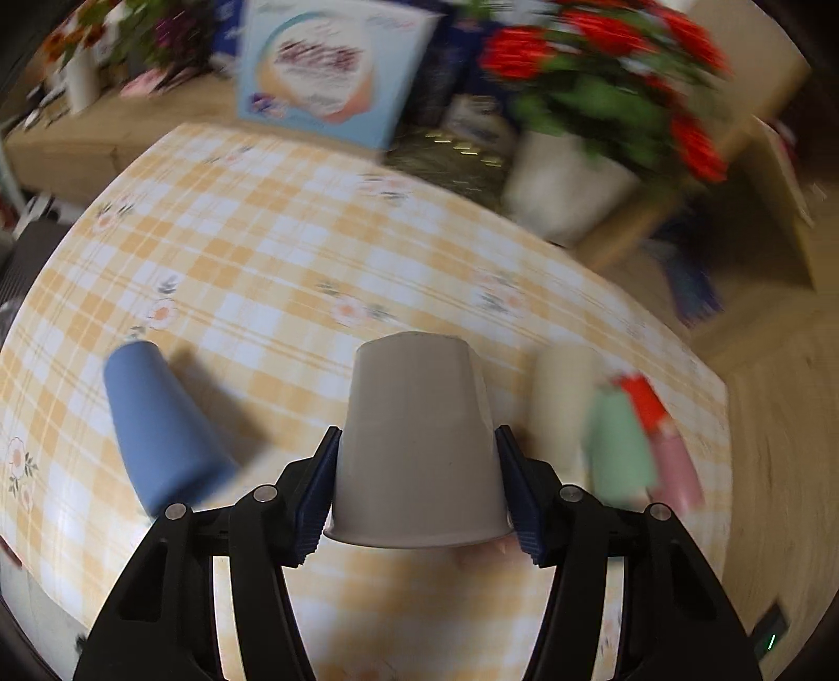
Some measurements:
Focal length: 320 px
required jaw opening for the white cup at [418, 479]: 5.0 centimeters.
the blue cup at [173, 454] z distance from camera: 12.4 centimeters.
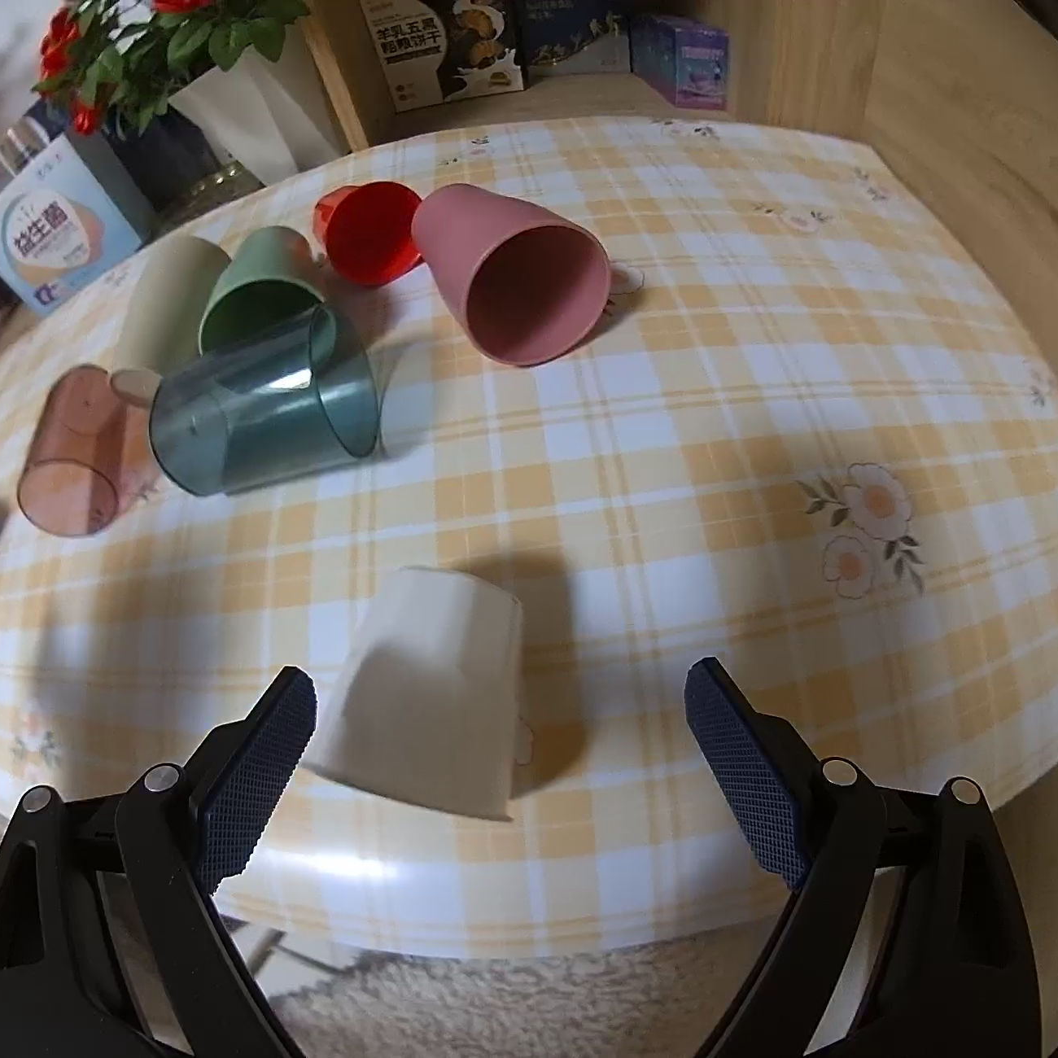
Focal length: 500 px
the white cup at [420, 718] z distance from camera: 12.2 centimeters.
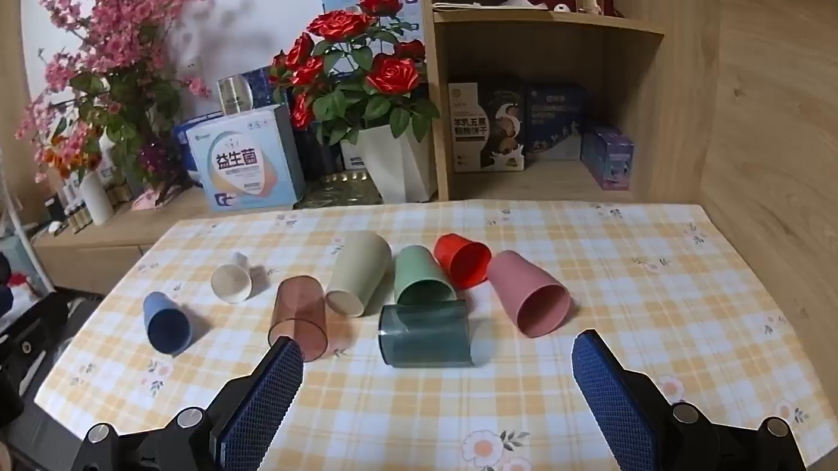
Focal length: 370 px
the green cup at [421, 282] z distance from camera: 44.0 centimeters.
